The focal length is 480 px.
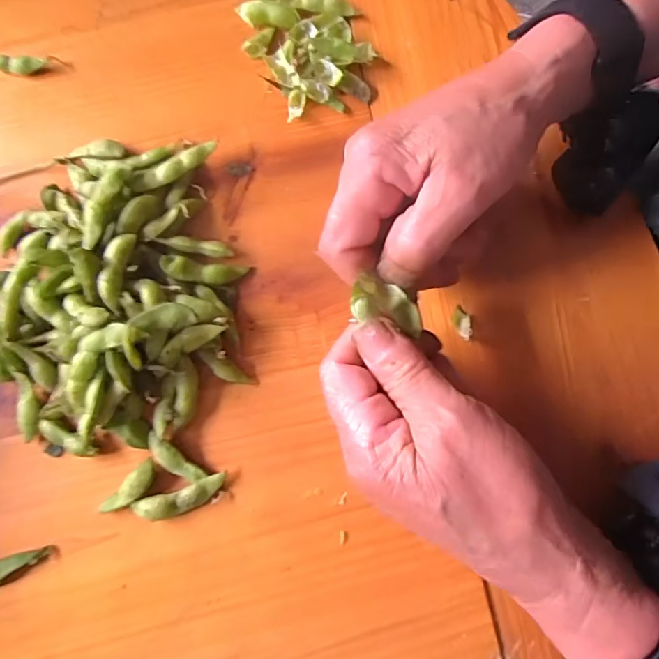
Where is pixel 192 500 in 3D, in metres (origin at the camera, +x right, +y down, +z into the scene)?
(-0.067, 0.084, 0.257)

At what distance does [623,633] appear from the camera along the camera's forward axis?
0.551 ft

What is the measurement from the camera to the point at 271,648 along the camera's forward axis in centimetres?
24.7

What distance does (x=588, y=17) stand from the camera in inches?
7.58

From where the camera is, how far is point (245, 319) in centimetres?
27.0

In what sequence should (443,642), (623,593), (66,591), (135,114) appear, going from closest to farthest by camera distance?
1. (623,593)
2. (443,642)
3. (66,591)
4. (135,114)

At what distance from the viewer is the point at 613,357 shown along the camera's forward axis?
247 millimetres

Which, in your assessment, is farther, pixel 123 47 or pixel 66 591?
pixel 123 47

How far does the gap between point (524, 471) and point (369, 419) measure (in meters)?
0.059

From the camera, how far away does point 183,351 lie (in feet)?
0.834

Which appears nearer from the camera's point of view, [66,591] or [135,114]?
[66,591]

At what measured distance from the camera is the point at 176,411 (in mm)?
258

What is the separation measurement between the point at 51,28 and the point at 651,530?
17.12 inches

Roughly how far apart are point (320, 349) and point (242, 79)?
172mm

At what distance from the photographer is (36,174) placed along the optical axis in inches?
11.64

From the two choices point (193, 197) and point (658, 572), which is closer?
point (658, 572)

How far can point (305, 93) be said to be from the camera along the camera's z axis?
0.899 feet

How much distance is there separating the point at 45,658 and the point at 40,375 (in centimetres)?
13.6

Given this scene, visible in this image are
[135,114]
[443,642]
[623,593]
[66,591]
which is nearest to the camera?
[623,593]

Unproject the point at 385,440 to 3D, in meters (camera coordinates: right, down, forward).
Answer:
(0.022, 0.041, 0.187)

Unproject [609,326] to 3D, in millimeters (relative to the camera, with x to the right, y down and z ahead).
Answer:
(152, -2, 249)

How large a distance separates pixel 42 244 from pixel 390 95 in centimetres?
21.7

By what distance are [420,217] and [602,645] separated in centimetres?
16.7
